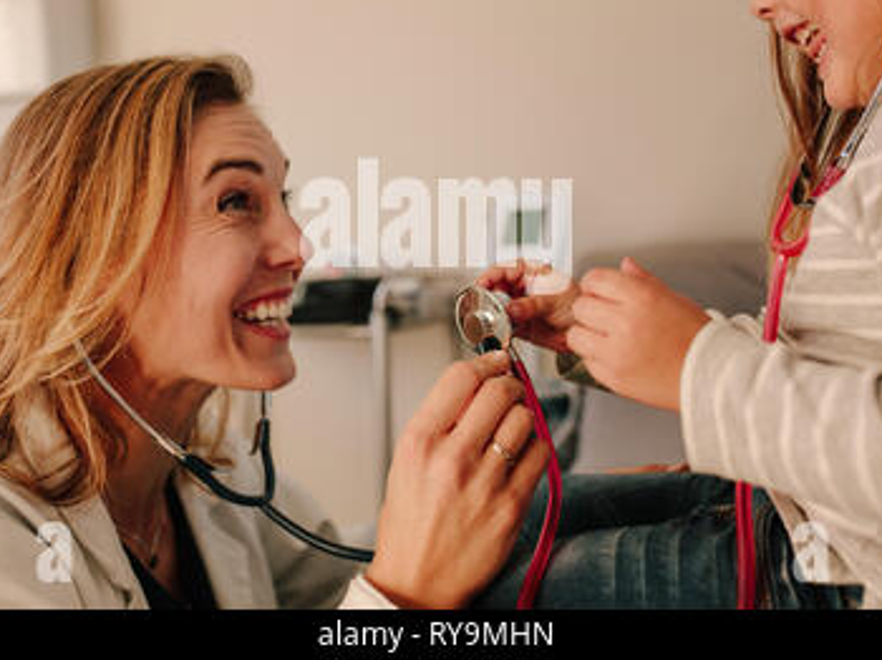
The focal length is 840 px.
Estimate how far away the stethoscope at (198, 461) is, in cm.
73.1
